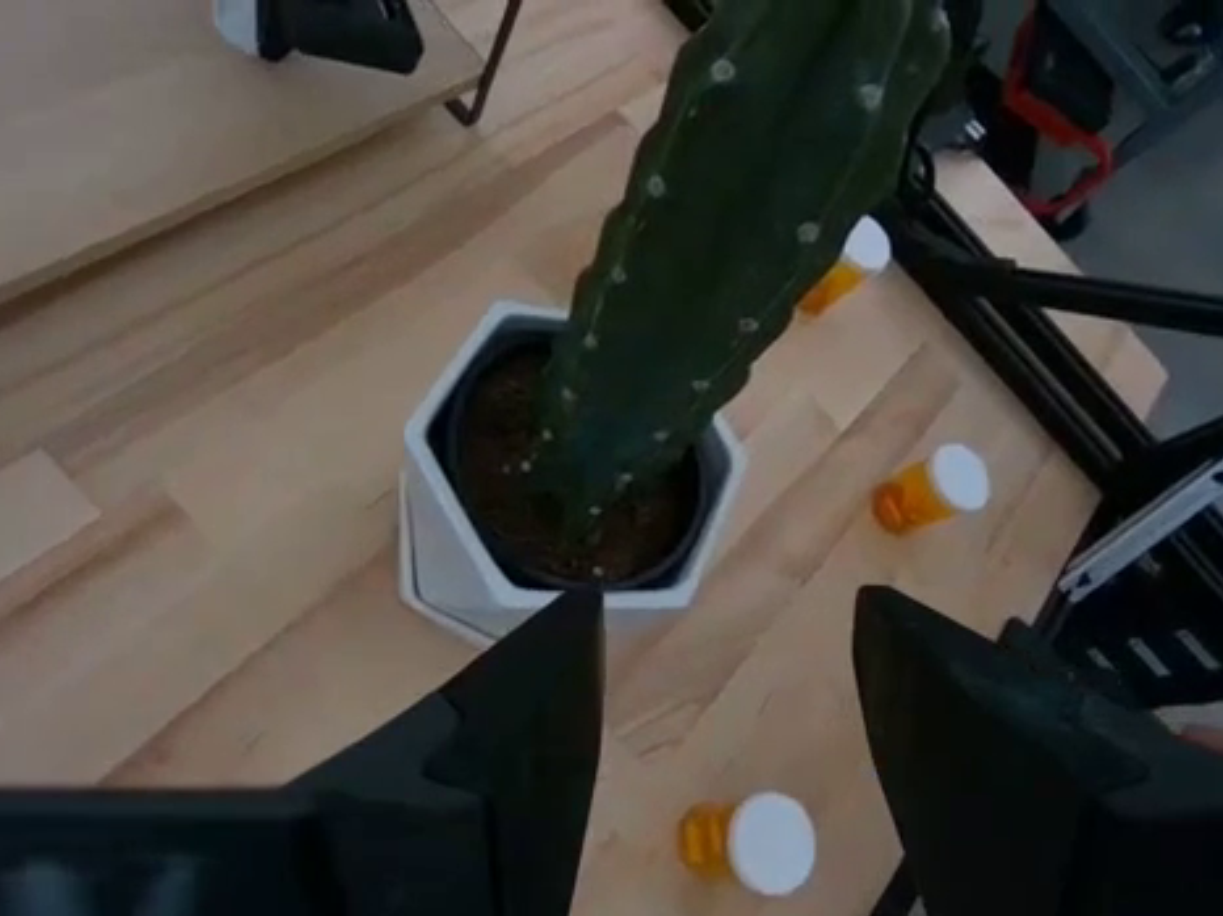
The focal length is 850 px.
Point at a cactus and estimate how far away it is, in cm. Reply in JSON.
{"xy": [804, 77], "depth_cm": 18.0}
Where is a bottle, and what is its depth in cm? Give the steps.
Location: (938, 489)
Edge pixels: (871, 506), (986, 469)
Apparent span = √((986 − 871)² + (506 − 469)²) = 121 px
Physical span ≈ 7.9 cm
Distance from the camera = focal length × physical span / apparent span = 850 × 7.9 / 121 = 55.5 cm
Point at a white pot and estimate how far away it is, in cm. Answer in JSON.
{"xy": [465, 573], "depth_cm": 32.8}
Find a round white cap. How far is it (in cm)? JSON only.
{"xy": [770, 835], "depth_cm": 40.4}
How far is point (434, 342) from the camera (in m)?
0.488
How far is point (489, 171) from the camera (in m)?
0.543
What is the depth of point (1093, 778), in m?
0.061
